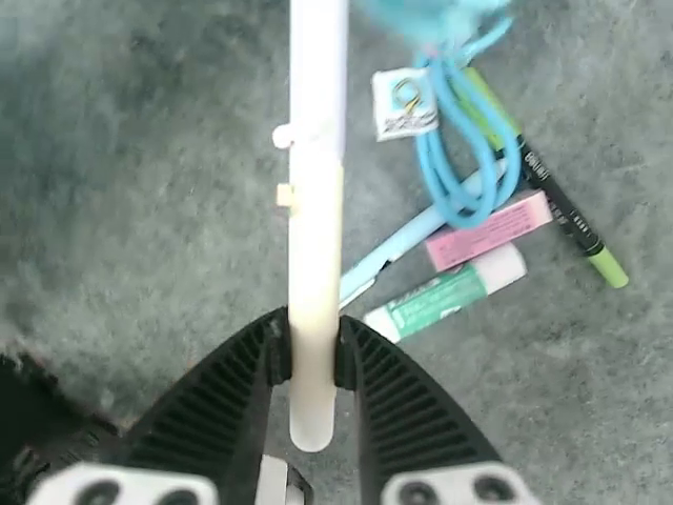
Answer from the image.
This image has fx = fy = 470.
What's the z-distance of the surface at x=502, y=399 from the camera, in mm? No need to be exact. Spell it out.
Two hundred sixty-nine millimetres.
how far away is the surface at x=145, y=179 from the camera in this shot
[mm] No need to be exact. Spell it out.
Two hundred forty-five millimetres.
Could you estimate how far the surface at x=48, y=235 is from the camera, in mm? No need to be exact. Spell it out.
Two hundred fifty-one millimetres.
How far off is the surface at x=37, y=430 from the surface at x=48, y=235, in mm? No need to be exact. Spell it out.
One hundred three millimetres.
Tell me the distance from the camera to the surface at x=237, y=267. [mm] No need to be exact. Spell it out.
Two hundred fifty-three millimetres.
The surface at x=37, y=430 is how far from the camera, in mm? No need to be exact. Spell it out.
Two hundred forty-eight millimetres.
